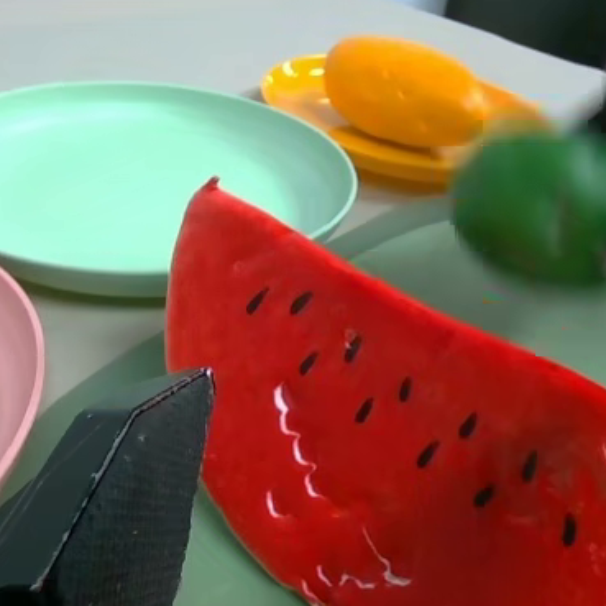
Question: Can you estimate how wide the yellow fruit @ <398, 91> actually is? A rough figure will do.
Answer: Approx. 6 cm

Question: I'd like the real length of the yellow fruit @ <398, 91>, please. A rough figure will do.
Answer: Approx. 10 cm

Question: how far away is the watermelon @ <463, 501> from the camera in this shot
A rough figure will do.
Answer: Approx. 13 cm

